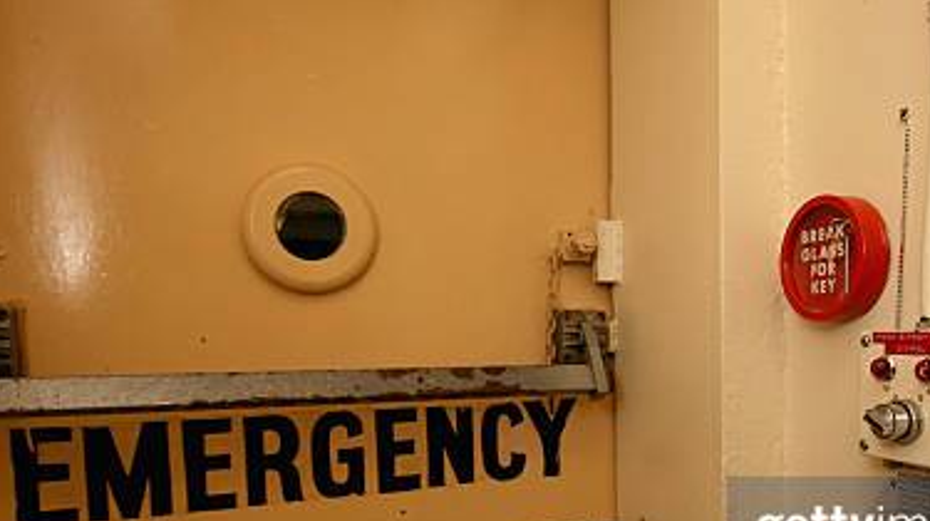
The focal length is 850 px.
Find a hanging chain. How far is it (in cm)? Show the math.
Location: (903, 209)
Endpoints: (899, 331), (908, 107)
Size in pixels = sqrt((908 - 899)^2 + (331 - 107)^2) = 224 px
Real size: about 22.1 cm
Distance = focal length * real size / size in pixels = 850 * 22.1 / 224 = 83.9 cm
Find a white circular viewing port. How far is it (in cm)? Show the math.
Location: (311, 229)
Endpoints: (249, 202), (373, 256)
Size in pixels = sqrt((373 - 249)^2 + (256 - 202)^2) = 135 px
Real size: about 15.6 cm
Distance = focal length * real size / size in pixels = 850 * 15.6 / 135 = 98.2 cm
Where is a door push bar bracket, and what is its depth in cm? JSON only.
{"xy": [217, 390], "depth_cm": 87.8}
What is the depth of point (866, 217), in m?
0.85
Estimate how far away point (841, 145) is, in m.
0.91
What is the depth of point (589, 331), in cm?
108.4
